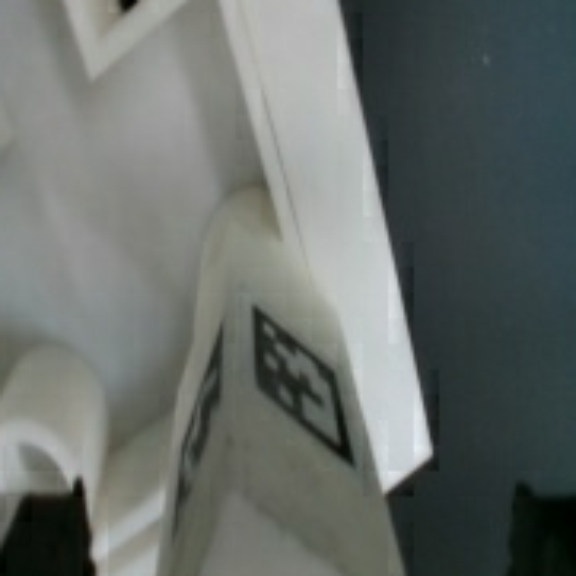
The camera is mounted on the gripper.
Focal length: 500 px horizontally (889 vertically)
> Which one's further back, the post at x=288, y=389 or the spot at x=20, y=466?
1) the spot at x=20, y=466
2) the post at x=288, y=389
1
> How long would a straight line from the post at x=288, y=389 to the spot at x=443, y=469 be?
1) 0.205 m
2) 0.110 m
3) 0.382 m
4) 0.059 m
2
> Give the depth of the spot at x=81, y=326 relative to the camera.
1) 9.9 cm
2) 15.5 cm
2
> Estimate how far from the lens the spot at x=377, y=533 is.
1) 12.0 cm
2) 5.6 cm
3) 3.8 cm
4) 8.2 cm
4
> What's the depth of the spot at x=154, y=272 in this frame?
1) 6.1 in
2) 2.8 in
1
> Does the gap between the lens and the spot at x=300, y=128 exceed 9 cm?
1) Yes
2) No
1
